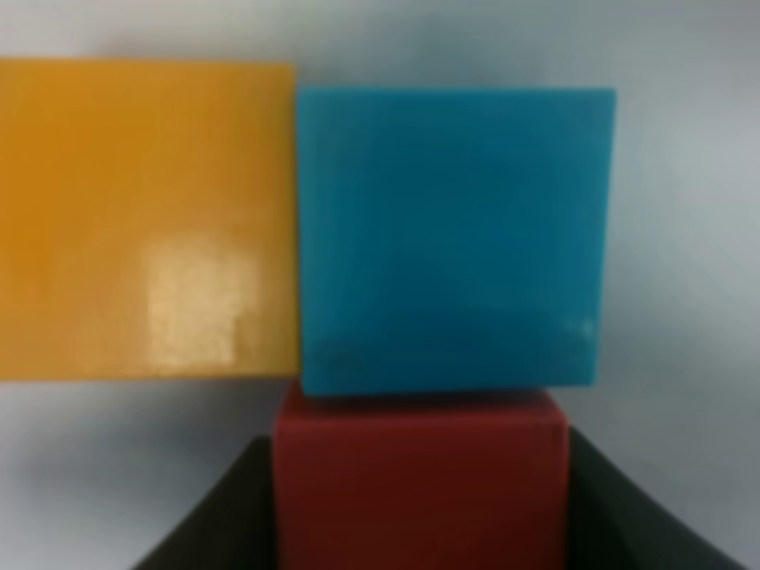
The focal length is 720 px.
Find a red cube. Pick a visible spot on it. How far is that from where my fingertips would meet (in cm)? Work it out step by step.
Where the fingertips would meet: at (397, 466), depth ≈ 12.0 cm
Red cube: at (431, 481), depth ≈ 11.3 cm
Forward = object depth − fingertip depth = 11.3 − 12.0 = -0.7 cm
Right of the fingertips ≈ 0.5 cm
Down from the fingertips ≈ 0.1 cm
Total distance = √(forward² + right² + down²) = √((-0.7)² + 0.5² + 0.1²) = 0.9 cm
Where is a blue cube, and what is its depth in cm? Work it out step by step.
Location: (453, 204)
Edge pixels: (456, 90), (456, 390)
Size in the image = 390 − 90 = 300 px
Real size ≈ 4.3 cm
Depth = focal length × real size / size in the image = 720 × 4.3 / 300 = 10.3 cm
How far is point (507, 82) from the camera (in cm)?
14.2
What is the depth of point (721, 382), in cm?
15.1
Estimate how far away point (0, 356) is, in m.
0.10
